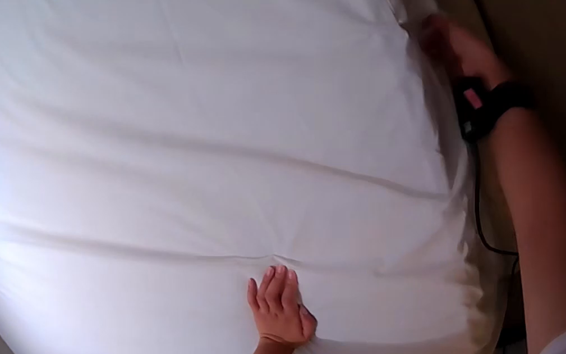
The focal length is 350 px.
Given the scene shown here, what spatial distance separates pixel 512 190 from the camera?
0.952ft

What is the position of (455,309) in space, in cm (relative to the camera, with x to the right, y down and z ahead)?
(22.0, 17.6, 38.6)

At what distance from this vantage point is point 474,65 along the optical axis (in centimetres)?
35.6

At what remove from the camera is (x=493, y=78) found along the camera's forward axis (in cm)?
33.2

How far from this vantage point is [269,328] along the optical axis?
0.502 meters

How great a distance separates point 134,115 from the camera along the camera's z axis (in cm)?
45.2

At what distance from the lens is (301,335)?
481mm

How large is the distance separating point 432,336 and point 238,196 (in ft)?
1.075

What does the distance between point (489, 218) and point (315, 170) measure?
23.1 centimetres

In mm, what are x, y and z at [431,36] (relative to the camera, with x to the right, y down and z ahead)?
(191, -188, 398)

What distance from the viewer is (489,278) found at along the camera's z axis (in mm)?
441

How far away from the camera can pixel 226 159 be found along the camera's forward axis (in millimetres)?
427

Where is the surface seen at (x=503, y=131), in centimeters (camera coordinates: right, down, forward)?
(22.7, -4.8, 30.3)

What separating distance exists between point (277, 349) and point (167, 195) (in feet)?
0.931

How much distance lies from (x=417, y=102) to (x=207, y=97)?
0.801 ft

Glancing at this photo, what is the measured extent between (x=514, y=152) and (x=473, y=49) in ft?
0.472

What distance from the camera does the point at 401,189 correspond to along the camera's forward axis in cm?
36.5
